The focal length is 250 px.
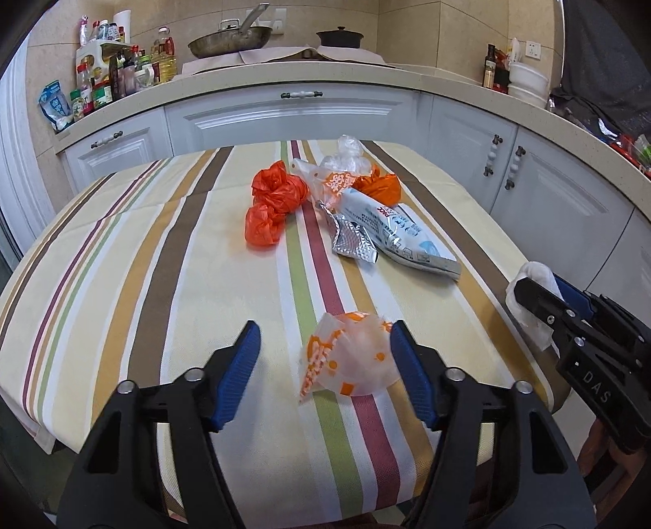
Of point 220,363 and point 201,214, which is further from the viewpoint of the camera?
point 201,214

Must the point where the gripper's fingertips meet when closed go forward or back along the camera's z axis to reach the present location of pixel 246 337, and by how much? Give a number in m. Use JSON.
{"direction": "back", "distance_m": 0.026}

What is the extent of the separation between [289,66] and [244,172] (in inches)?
16.82

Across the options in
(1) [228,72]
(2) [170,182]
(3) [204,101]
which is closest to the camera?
(2) [170,182]

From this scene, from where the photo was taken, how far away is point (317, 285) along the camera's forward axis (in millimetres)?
184

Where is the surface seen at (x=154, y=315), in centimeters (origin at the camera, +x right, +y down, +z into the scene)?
(-13.0, 3.9, 15.5)

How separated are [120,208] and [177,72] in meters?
0.777

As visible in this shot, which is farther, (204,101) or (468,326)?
(204,101)

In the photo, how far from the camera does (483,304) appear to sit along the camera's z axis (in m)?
0.170

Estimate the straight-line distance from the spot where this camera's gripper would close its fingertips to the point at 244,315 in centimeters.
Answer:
6.4

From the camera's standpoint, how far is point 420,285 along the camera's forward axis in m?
0.185

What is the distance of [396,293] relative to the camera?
0.179 m

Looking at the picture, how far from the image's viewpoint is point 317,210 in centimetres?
25.7

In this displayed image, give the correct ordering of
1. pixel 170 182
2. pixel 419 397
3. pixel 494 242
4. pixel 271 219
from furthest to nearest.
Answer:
pixel 170 182 → pixel 494 242 → pixel 271 219 → pixel 419 397

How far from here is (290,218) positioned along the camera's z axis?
246 mm

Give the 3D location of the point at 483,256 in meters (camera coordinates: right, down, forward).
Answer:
(0.154, -0.007, 0.212)

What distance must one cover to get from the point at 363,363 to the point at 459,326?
0.090 m

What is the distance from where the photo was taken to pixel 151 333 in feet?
0.470

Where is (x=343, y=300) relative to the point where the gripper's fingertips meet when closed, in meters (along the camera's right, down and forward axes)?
(0.012, -0.009, 0.043)

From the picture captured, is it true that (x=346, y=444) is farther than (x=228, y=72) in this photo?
No

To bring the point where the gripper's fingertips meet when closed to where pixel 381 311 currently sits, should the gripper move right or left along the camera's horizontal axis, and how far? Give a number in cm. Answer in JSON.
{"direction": "right", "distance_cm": 3.8}

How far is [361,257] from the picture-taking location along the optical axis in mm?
189

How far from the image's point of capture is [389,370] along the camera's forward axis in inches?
4.50

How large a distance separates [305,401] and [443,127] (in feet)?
2.672

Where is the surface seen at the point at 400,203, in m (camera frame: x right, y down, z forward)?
(0.078, -0.064, 0.255)

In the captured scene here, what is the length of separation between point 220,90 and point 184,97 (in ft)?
0.334

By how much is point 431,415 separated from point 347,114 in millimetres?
790
